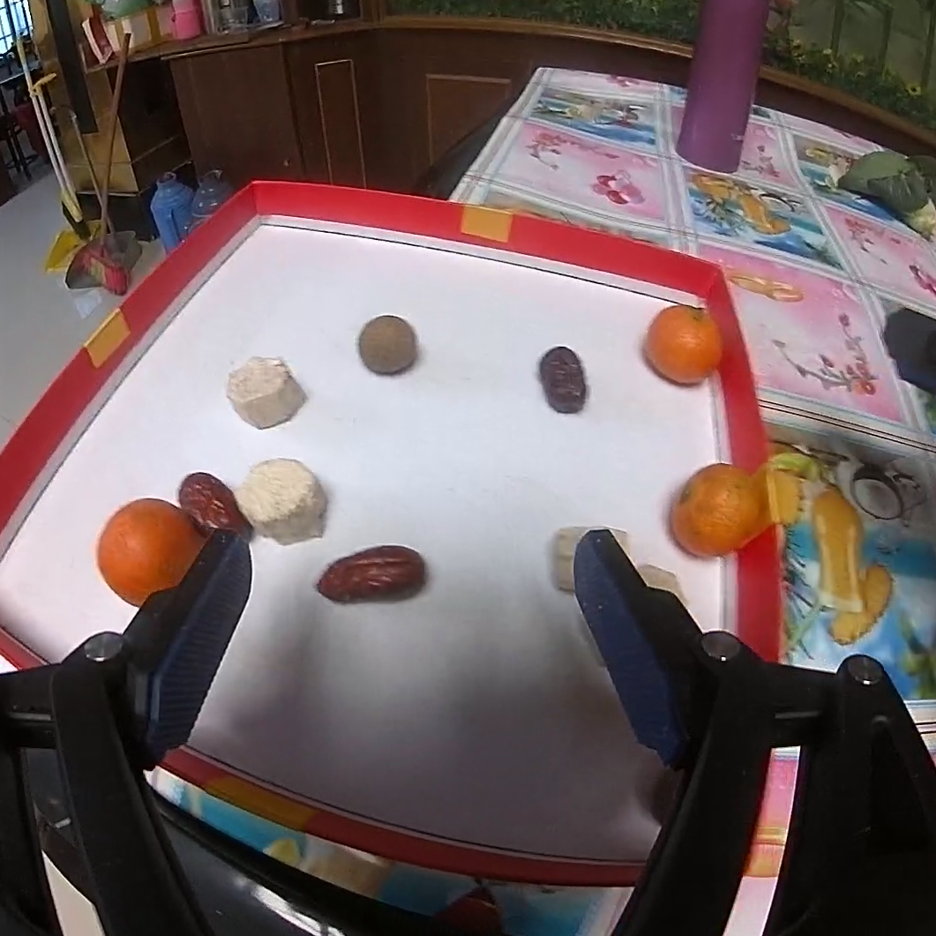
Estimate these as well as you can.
Planning a pinch grasp on the dull brown ball: how wide is it?
About 2.3 cm
The shallow red-rimmed tray or the glossy fruit-print tablecloth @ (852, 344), farther from camera?
The glossy fruit-print tablecloth
How far from the glossy fruit-print tablecloth is the shallow red-rimmed tray @ (742, 362)?
About 13.2 cm
